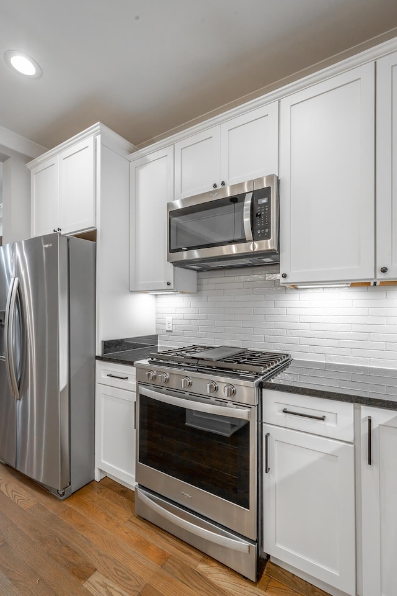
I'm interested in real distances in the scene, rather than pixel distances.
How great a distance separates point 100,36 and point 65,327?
5.85ft

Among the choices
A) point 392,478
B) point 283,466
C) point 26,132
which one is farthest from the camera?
point 26,132

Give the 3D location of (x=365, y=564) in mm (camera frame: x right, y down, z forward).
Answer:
(692, 1102, 1271)

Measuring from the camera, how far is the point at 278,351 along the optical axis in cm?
215

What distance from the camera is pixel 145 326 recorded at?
271cm

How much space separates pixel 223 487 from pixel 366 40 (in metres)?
2.66

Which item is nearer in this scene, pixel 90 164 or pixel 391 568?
pixel 391 568

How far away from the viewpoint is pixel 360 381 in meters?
1.50

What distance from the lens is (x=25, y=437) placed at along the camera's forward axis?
2262mm

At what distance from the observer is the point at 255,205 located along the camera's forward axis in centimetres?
184

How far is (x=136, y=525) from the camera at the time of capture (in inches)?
72.6

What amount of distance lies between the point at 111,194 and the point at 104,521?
7.40 ft

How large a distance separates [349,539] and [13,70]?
10.6ft

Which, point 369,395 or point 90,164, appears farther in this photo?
point 90,164

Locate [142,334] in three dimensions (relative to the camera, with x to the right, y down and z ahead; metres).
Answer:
(-0.49, 0.32, 2.67)

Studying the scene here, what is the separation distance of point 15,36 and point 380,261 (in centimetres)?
240

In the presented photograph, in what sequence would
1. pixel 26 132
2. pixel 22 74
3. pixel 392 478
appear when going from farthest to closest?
1. pixel 26 132
2. pixel 22 74
3. pixel 392 478

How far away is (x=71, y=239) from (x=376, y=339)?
6.80ft

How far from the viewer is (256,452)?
148 centimetres

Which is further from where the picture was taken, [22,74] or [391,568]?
[22,74]

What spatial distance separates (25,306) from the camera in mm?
2252

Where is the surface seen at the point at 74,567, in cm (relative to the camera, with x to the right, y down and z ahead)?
(-63, 136, 156)

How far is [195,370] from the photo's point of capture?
171 centimetres
